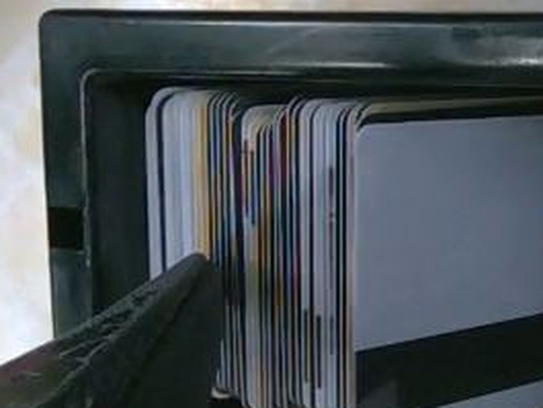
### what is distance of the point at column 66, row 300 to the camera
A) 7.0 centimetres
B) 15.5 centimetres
B)

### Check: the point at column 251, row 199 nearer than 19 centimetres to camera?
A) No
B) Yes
B)

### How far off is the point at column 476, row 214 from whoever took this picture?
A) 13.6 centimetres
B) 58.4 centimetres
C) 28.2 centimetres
A)

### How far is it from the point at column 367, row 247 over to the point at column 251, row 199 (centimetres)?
2.1 centimetres.

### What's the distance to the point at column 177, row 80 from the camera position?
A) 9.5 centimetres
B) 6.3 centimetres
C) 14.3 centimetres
C)

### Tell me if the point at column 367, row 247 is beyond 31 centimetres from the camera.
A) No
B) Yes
A)

